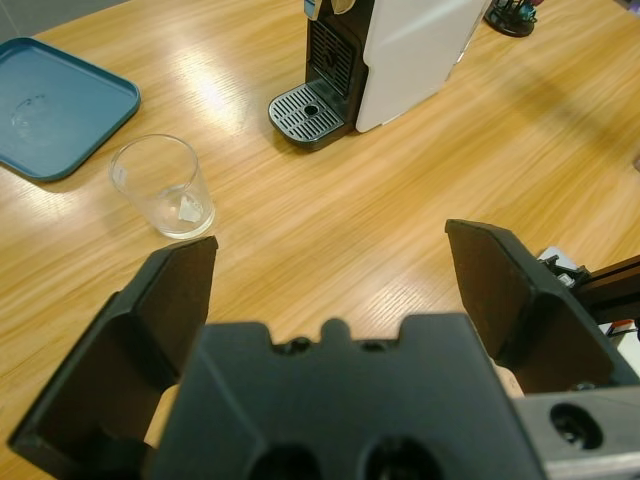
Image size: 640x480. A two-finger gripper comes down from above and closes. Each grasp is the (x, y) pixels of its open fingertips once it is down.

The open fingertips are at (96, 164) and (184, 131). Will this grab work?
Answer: No

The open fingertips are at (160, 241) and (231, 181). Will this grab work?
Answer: No

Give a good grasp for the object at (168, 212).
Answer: [[119, 204], [207, 164]]

